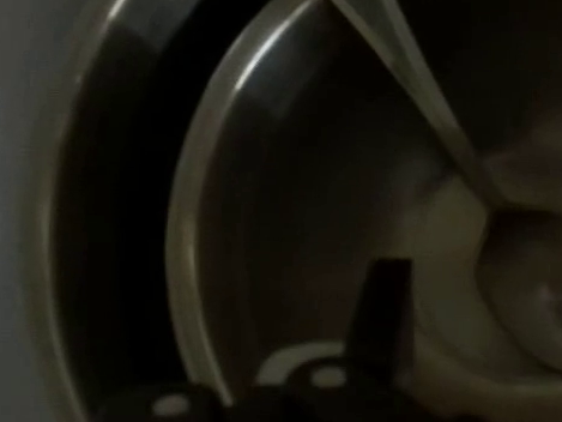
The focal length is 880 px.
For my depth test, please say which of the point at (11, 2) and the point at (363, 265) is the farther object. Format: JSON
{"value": "point at (11, 2)"}
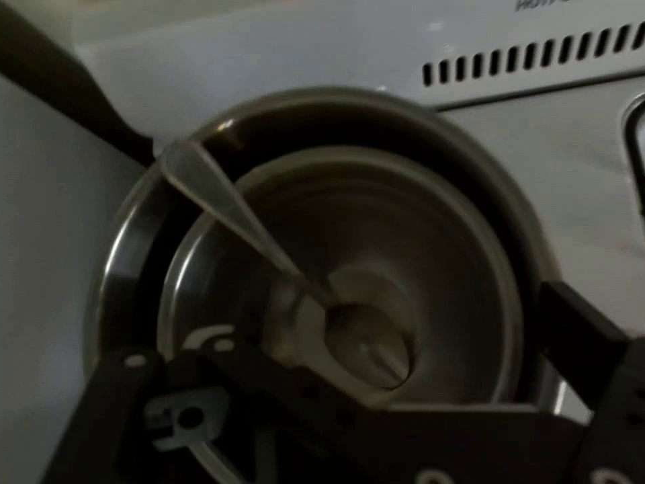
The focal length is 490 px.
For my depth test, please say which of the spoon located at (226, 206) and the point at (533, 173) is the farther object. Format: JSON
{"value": "point at (533, 173)"}
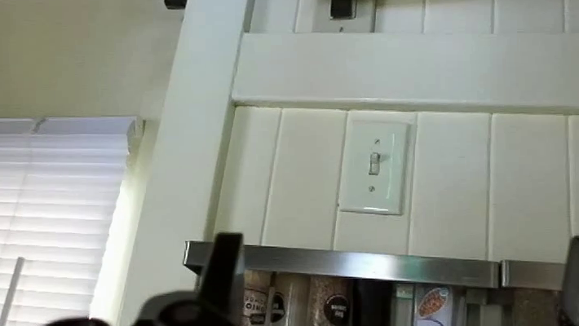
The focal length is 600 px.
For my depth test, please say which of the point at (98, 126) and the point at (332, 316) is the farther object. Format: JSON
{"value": "point at (98, 126)"}
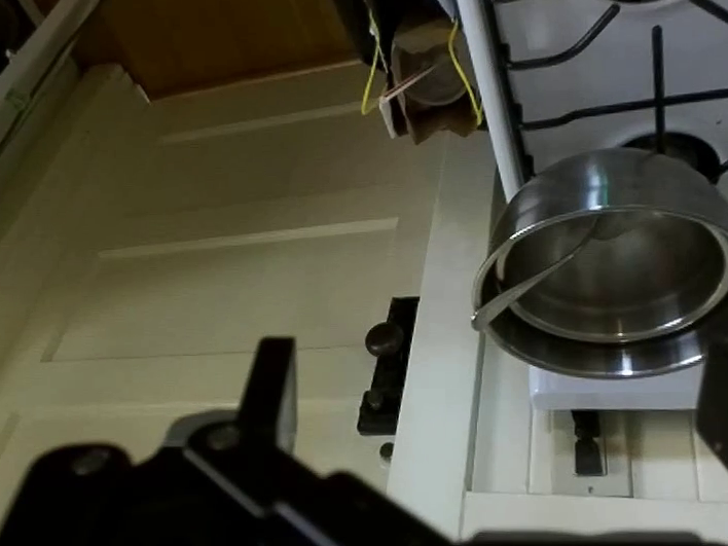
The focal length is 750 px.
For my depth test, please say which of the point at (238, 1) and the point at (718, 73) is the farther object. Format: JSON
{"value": "point at (238, 1)"}
